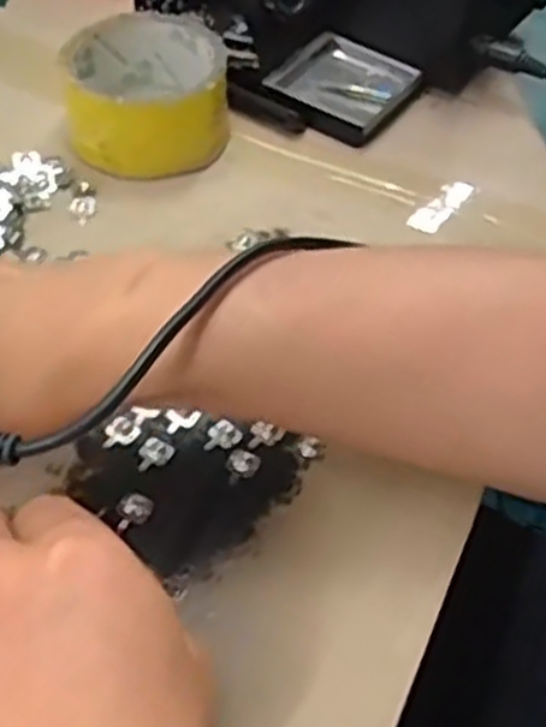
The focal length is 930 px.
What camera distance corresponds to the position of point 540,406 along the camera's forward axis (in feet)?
1.045

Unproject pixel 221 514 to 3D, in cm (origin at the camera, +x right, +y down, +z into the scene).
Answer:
(-2.0, 5.9, 36.7)

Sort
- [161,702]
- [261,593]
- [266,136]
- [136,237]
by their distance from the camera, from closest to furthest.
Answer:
1. [161,702]
2. [261,593]
3. [136,237]
4. [266,136]

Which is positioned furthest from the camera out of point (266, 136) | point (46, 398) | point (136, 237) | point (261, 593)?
point (266, 136)

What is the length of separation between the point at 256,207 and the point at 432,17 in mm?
157

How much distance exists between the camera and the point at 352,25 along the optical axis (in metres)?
0.545

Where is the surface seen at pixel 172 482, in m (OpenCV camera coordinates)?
(-0.040, 0.047, 0.373)

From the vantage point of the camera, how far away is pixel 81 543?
265 mm

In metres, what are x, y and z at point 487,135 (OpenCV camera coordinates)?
(0.122, -0.131, 0.527)

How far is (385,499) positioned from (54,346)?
0.150 metres

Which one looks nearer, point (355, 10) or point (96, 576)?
point (96, 576)

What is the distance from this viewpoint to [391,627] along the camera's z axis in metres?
0.337

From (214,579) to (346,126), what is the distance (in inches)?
10.62

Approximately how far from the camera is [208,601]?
0.344 m

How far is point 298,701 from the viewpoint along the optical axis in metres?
0.318

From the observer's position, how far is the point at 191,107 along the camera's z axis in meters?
0.467

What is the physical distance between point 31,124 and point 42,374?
0.843ft

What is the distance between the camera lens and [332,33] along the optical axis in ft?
1.822

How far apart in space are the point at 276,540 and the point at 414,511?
56mm

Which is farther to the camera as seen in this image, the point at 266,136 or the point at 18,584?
the point at 266,136

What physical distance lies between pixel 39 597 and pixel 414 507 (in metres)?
0.166

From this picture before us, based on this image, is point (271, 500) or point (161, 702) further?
point (271, 500)

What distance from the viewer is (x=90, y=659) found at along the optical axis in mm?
246
